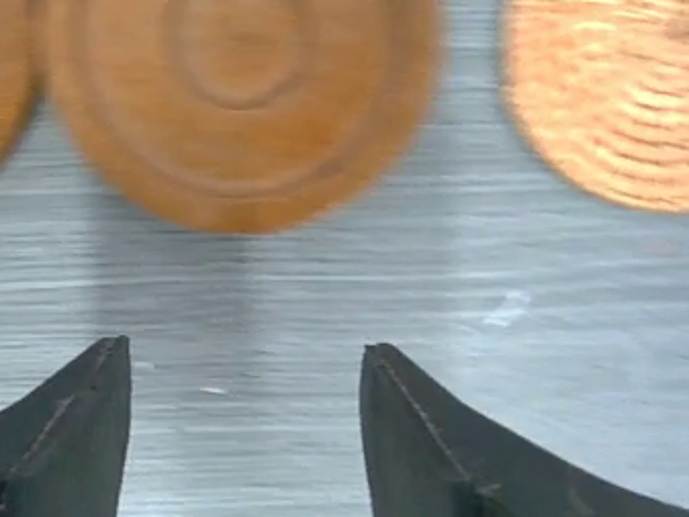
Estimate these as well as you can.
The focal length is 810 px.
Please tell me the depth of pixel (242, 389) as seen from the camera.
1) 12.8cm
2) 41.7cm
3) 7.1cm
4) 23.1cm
4) 23.1cm
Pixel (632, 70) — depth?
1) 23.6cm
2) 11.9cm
1) 23.6cm
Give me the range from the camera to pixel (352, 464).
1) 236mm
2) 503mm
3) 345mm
1) 236mm
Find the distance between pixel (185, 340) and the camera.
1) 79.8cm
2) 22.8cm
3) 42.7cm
2) 22.8cm
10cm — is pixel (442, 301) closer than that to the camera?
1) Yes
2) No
2) No
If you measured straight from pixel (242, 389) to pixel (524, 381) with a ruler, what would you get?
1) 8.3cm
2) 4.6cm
1) 8.3cm
